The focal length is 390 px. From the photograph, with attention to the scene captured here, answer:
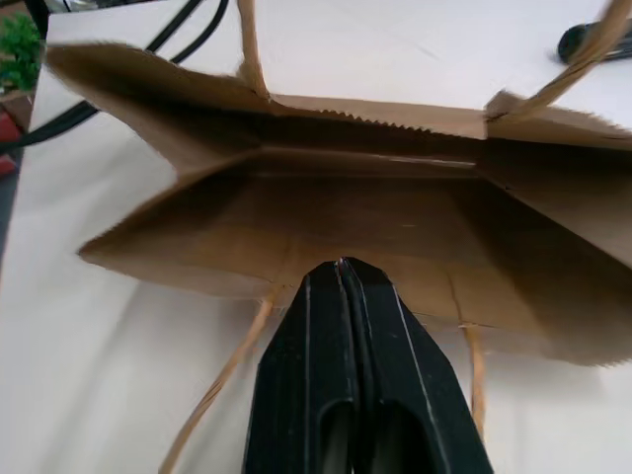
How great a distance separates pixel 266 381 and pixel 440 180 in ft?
0.543

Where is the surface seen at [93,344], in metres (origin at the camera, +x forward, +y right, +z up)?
(0.151, -0.085, -0.042)

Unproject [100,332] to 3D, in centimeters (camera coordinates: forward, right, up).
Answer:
(15.4, -8.3, -3.8)

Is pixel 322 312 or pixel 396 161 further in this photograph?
pixel 396 161

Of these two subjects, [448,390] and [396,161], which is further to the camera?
[396,161]

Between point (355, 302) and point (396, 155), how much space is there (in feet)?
0.493

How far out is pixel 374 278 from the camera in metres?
0.077

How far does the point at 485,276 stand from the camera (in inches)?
5.32

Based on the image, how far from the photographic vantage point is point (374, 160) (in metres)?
0.206

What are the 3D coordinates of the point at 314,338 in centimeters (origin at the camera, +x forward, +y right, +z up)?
(6.3, 0.1, -1.7)

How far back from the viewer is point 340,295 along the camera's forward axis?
7.2 cm

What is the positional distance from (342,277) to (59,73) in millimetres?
101

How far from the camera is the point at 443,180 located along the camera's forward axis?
0.651ft

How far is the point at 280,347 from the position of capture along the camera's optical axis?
63 millimetres

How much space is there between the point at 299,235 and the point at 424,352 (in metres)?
0.102

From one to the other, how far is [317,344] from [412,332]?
0.016 m

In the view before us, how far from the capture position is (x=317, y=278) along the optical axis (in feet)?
0.254

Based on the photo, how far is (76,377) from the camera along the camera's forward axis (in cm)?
14.2

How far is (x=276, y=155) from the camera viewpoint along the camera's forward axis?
0.200 meters

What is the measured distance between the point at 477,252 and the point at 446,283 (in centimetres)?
2.8
